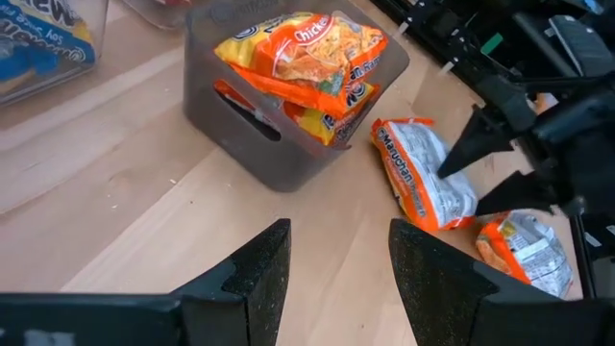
Work out how far pixel x=484, y=109 is from the camera's viewpoint. Answer in m. Answer in a sentence. Answer: Pixel x=484, y=109 is at a depth of 0.281 m.
For this image, determine the depth of pixel x=189, y=256. Answer in m. Answer in a sentence. Answer: From the viewpoint of this photo, pixel x=189, y=256 is 0.207 m away.
Which one is farther, camera-wise: pixel x=132, y=50 or pixel x=441, y=312? Answer in a sentence. Answer: Of pixel x=132, y=50 and pixel x=441, y=312, the camera is farther from pixel x=132, y=50.
Which is the more faraway one, pixel x=27, y=226 or pixel x=243, y=29? Answer in a sentence. Answer: Checking pixel x=27, y=226 against pixel x=243, y=29, the farther from the camera turns out to be pixel x=243, y=29.
what is distance between pixel x=132, y=50 and pixel x=189, y=256
Answer in m. Answer in a sentence. Answer: Measured in 3D, the distance from pixel x=132, y=50 to pixel x=189, y=256 is 0.186 m.
How far is pixel x=67, y=276 from me, looking through this camera? Answer in m. Answer in a sentence. Answer: Pixel x=67, y=276 has a depth from the camera of 0.171 m.
